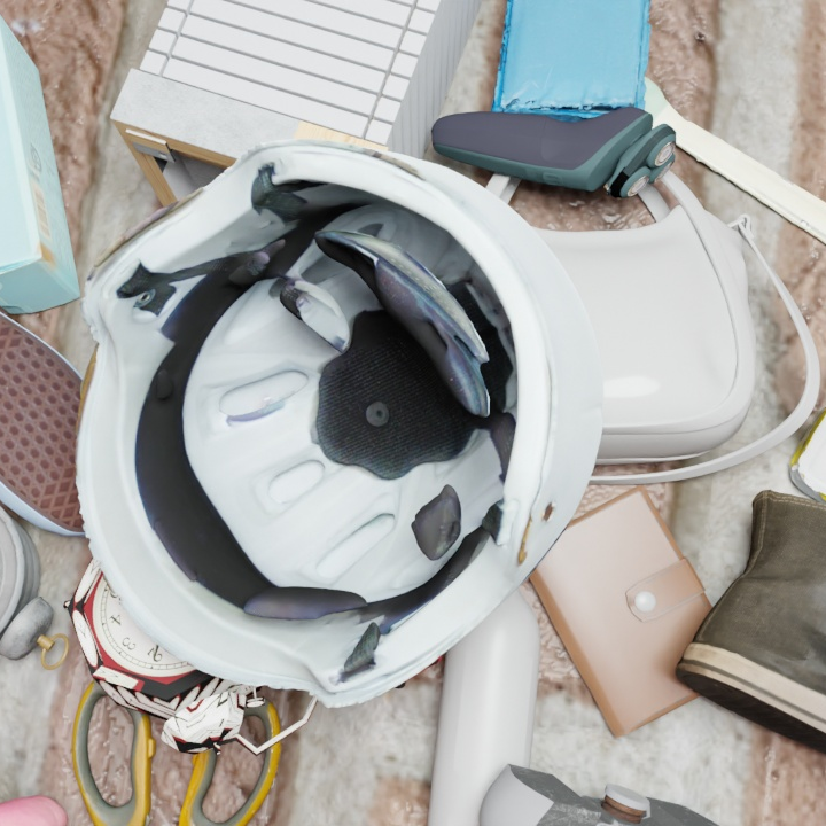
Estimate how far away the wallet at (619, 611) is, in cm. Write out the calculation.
Opposite edges: (579, 516), (683, 704)
Physical size ≈ 12.4 cm
Size in the image = √((683 - 579)² + (704 - 516)²) = 215 px
Focal length ≈ 1050 px
Distance = focal length × physical size / size in the image = 1050 × 12.4 / 215 = 60.6 cm
